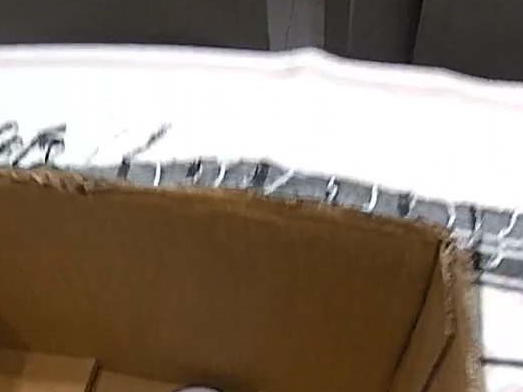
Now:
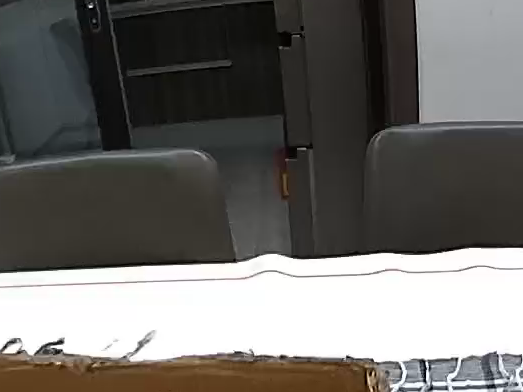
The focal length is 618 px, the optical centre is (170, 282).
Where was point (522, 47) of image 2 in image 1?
out of view
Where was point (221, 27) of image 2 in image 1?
out of view
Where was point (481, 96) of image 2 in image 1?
out of view
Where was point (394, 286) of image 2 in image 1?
[448, 111]
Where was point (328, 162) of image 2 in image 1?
out of view
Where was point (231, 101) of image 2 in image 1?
out of view
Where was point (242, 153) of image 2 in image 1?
out of view
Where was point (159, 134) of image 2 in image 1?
out of view
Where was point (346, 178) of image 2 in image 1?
out of view
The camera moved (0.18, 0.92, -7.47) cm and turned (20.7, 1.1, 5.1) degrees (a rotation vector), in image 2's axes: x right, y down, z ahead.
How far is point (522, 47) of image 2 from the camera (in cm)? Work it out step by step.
Match in image 1: out of view, so can't triangulate
Depth by eye ≈ 119.3 cm
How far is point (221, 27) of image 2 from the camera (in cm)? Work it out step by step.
Match in image 1: out of view, so can't triangulate
Depth by eye ≈ 314.7 cm
